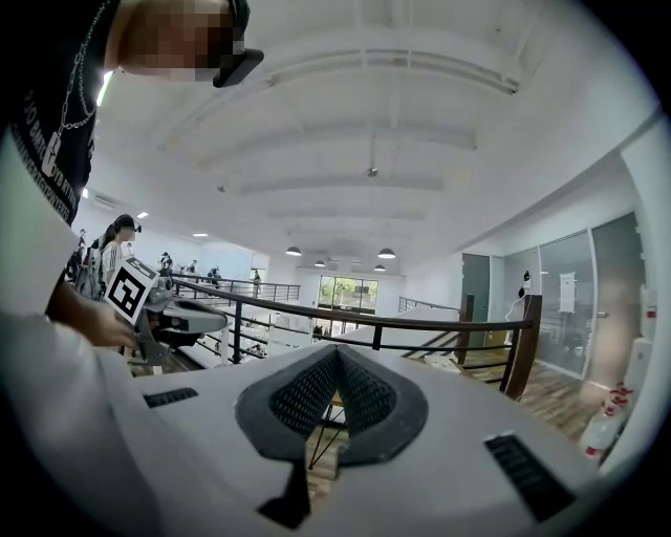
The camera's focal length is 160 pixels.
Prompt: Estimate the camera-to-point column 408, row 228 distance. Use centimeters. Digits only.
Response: 560

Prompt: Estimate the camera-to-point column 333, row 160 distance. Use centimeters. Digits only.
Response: 308

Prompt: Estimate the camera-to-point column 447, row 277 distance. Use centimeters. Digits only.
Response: 355

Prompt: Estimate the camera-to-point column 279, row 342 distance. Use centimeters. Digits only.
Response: 122

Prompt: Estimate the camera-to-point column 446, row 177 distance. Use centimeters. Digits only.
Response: 292

